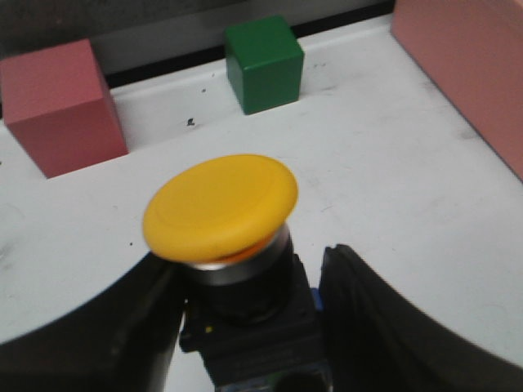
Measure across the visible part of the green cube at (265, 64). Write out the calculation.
Physical size ≈ 6.7 cm
Endpoints: (254, 21), (276, 106)
Size in the image = √((276 − 254)² + (106 − 21)²) = 88 px
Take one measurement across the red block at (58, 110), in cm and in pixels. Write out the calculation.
Physical size ≈ 8.5 cm
Endpoints: (41, 50), (75, 169)
Size in the image = √((75 − 41)² + (169 − 50)²) = 124 px
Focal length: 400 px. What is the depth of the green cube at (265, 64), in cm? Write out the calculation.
Distance = focal length × physical size / size in the image = 400 × 6.7 / 88 = 30.5 cm
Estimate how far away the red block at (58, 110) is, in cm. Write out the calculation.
Distance = focal length × physical size / size in the image = 400 × 8.5 / 124 = 27.4 cm
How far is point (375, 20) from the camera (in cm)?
38.4
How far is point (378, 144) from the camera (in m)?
0.310
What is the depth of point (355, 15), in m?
0.389
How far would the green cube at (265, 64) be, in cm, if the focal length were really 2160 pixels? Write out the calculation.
Distance = focal length × physical size / size in the image = 2160 × 6.7 / 88 = 164.5 cm
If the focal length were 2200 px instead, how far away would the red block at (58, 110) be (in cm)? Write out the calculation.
Distance = focal length × physical size / size in the image = 2200 × 8.5 / 124 = 150.8 cm
